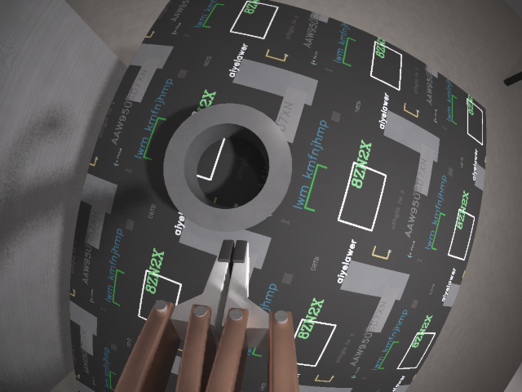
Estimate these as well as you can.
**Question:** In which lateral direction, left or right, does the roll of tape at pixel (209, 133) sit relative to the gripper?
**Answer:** left

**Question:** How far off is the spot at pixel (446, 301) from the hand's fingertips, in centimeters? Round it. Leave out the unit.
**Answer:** 35

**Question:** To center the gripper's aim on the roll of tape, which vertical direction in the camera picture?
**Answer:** up

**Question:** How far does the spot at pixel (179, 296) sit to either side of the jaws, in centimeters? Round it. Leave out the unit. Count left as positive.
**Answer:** +9

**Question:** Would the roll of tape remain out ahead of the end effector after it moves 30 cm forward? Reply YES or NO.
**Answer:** NO

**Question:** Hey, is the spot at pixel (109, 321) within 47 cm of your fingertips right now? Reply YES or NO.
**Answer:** YES

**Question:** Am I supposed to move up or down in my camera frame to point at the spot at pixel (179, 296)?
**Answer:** down

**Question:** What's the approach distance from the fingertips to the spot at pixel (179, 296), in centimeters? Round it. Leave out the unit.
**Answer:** 7

